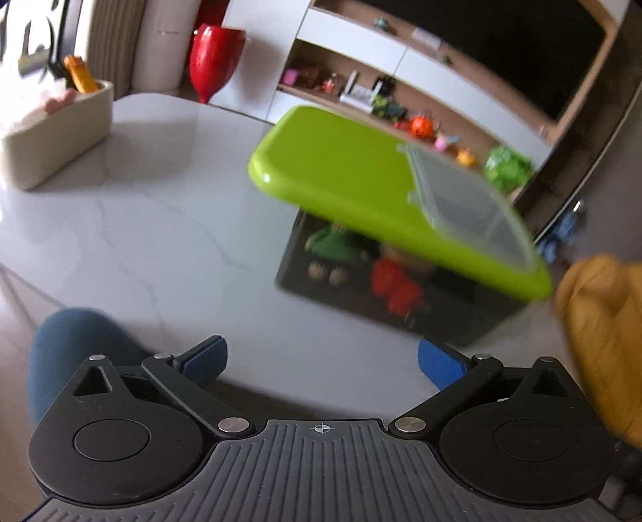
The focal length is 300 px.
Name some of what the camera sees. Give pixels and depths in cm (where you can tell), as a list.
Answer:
- dark see-through storage box [385, 281]
- cream desk organiser [60, 137]
- white marble table [161, 225]: 36.5 cm

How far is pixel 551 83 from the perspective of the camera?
1.238 metres

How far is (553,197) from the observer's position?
1797mm

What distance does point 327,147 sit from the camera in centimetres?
29.5

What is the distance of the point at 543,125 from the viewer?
1494mm

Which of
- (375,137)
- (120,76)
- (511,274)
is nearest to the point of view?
(511,274)

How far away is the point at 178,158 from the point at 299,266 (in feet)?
1.175

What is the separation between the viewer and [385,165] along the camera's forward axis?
12.31 inches

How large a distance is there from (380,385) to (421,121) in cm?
186.9

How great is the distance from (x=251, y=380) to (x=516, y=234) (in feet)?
1.184

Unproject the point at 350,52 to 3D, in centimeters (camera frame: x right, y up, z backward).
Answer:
(12.9, 135.7, -147.8)

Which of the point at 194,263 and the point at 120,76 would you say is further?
the point at 120,76

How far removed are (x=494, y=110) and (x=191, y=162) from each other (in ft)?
6.024

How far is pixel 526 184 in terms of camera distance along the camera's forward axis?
1686 millimetres

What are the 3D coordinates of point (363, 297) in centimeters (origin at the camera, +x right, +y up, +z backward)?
(3.9, -2.8, -34.6)

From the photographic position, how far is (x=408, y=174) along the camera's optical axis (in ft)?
1.034

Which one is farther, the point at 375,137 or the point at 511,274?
the point at 375,137

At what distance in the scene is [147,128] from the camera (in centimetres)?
50.6
